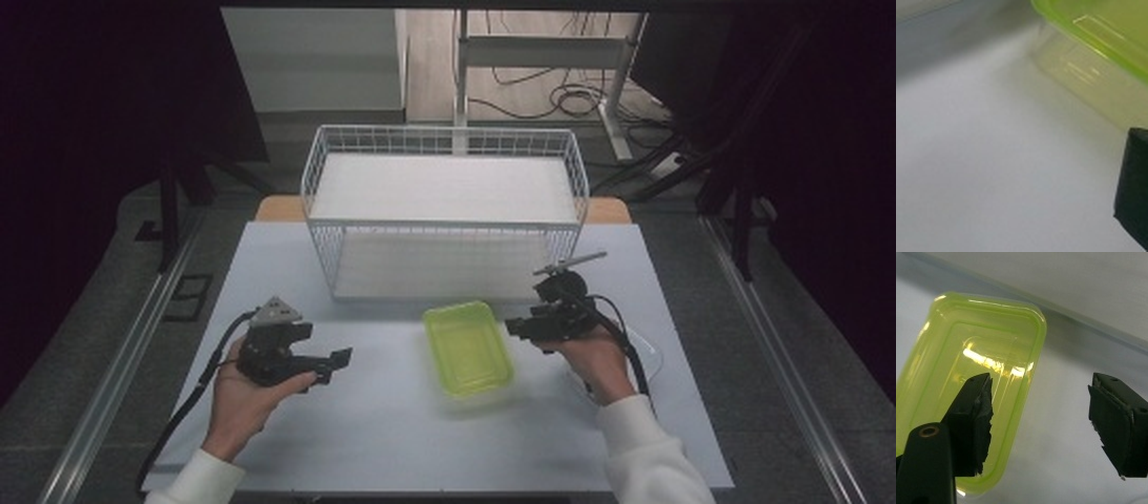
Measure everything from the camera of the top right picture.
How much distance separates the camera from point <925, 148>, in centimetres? I'd estimate 22 centimetres.
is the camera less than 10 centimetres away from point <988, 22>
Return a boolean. false
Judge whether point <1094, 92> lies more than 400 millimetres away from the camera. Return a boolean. false
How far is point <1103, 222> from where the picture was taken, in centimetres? That's 23 centimetres.
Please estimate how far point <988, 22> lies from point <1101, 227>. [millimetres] About 159 millimetres apart.
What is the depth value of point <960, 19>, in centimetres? 28 centimetres.
